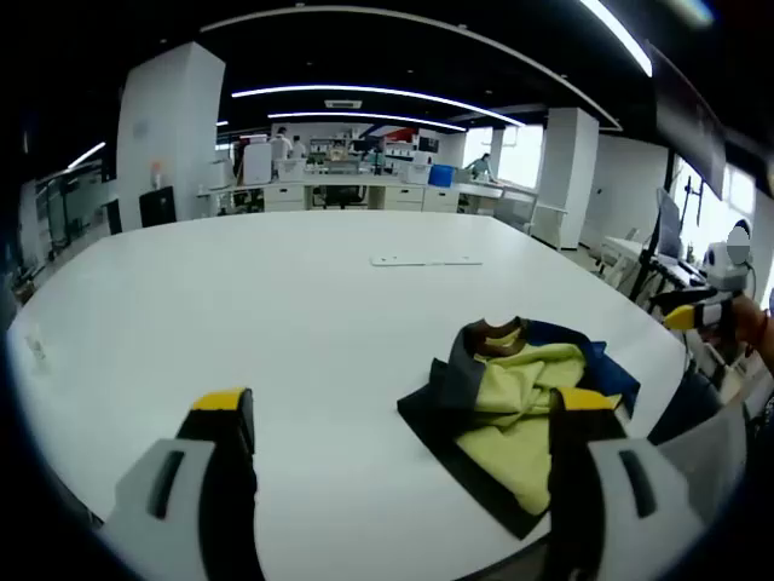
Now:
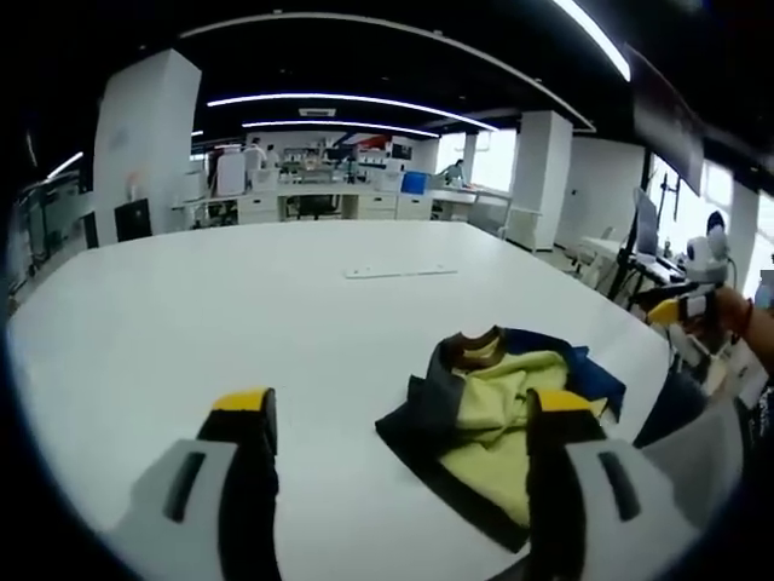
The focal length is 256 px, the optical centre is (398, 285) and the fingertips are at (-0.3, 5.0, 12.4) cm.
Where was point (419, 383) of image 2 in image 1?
[441, 366]
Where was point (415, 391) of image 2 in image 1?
[437, 374]
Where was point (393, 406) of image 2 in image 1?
[415, 386]
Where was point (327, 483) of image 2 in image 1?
[343, 460]
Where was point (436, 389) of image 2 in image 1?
[457, 373]
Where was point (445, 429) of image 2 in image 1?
[464, 411]
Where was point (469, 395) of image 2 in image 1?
[489, 380]
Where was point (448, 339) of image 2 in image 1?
[471, 325]
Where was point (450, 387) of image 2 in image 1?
[471, 372]
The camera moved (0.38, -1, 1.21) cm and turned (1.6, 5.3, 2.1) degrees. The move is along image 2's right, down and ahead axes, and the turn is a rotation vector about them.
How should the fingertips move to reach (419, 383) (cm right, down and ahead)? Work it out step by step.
Match in image 1: (441, 366)
Lens distortion: too large to triangulate
Depth: about 29.4 cm
Right of the camera: about 2.5 cm
Down from the camera: about 11.8 cm
From the fingertips = (right, down, depth) - fingertips = (2.5, 11.8, 29.4) - (-0.3, 5.0, 12.4) = (2.8, 6.8, 17.0) cm
Would closing now pinch that exact spot? no
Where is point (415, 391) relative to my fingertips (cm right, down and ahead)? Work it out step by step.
Match in image 1: (437, 374)
Lens distortion: too large to triangulate
Depth: about 28.2 cm
Right of the camera: about 2.0 cm
Down from the camera: about 12.4 cm
From the fingertips = (right, down, depth) - fingertips = (2.0, 12.4, 28.2) - (-0.3, 5.0, 12.4) = (2.3, 7.4, 15.8) cm
Would closing now pinch that exact spot? no
